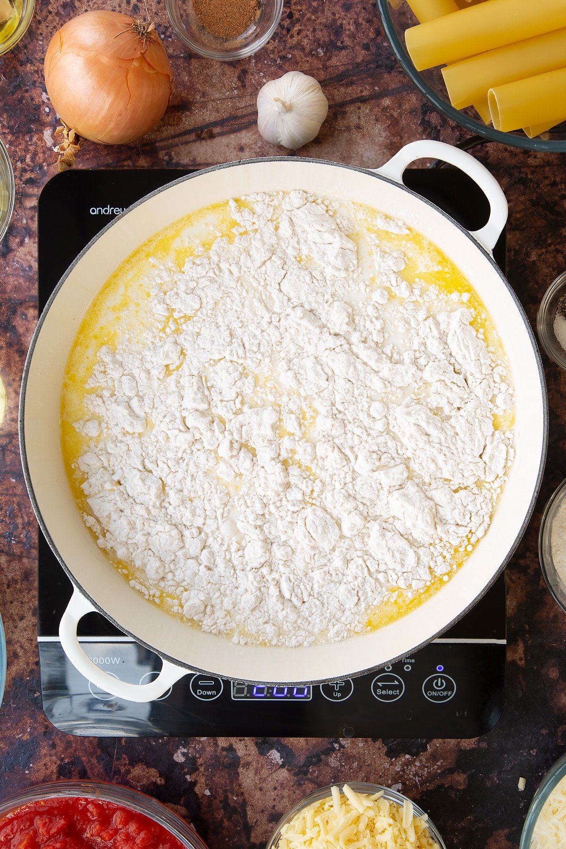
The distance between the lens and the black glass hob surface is 0.501 m.
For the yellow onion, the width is 0.079 m.
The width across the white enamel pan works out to 0.315 m.
